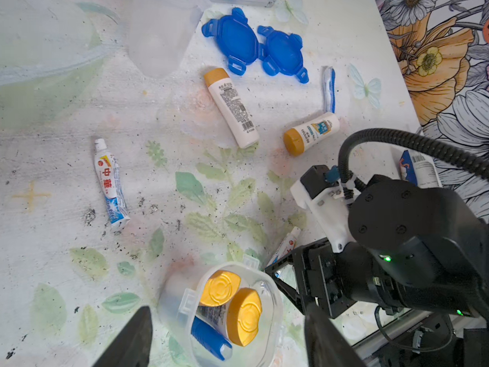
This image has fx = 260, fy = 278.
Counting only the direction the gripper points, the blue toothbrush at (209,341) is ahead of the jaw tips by 8 cm.
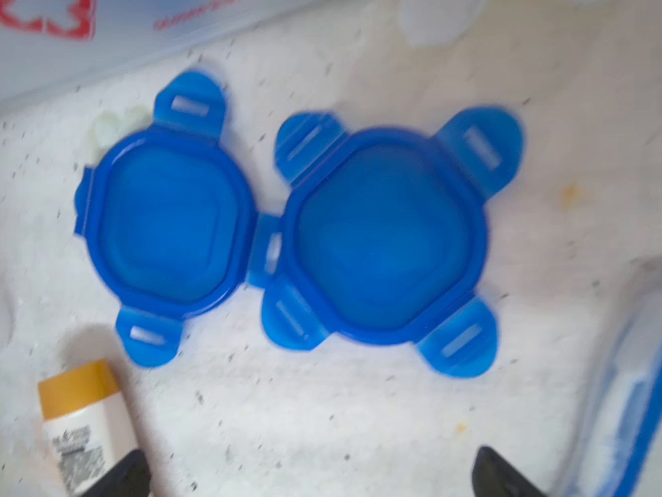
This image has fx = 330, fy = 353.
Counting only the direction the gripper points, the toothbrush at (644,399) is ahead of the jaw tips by 3 cm.
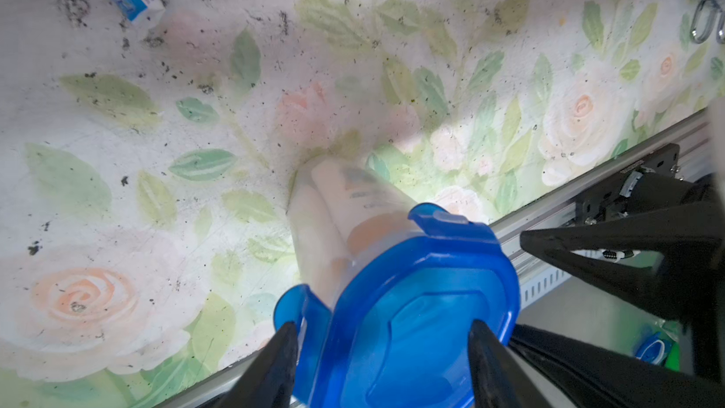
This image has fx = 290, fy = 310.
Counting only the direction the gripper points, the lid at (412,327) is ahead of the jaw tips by 1 cm.
